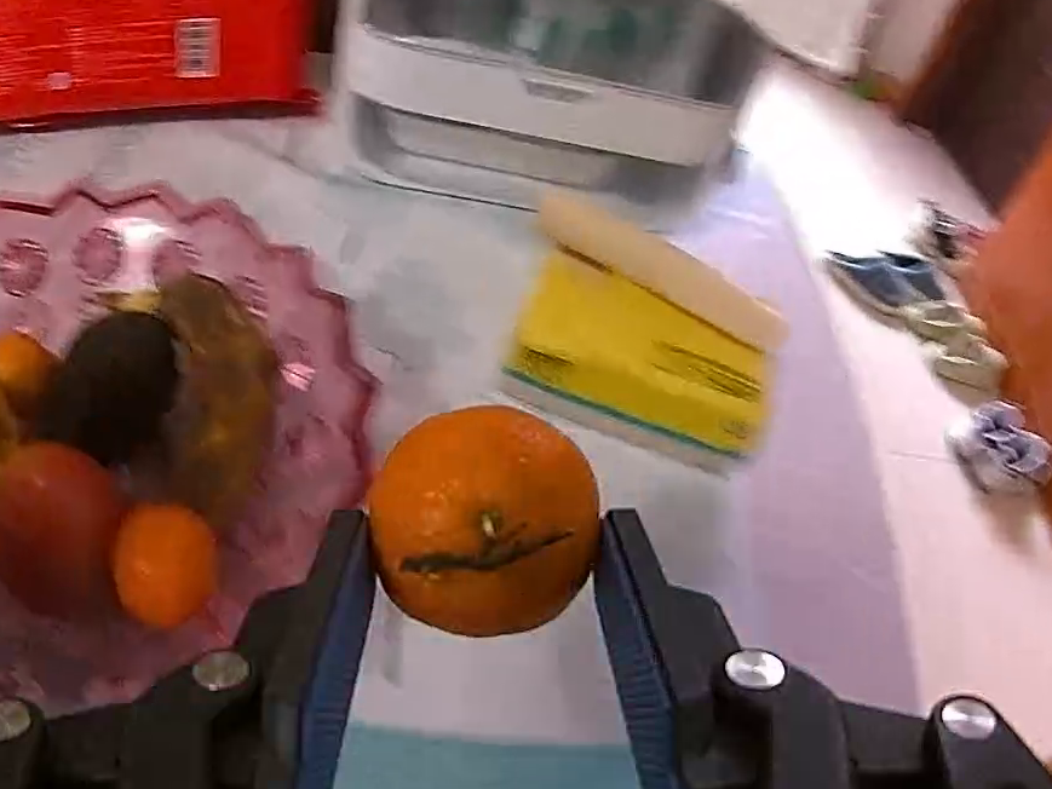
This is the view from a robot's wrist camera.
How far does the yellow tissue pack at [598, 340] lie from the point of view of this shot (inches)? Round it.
14 inches

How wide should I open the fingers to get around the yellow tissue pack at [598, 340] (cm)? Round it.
7 centimetres

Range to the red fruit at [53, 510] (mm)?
227 millimetres

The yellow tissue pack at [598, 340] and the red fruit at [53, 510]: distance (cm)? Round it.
25 centimetres

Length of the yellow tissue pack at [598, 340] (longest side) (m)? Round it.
0.13 metres

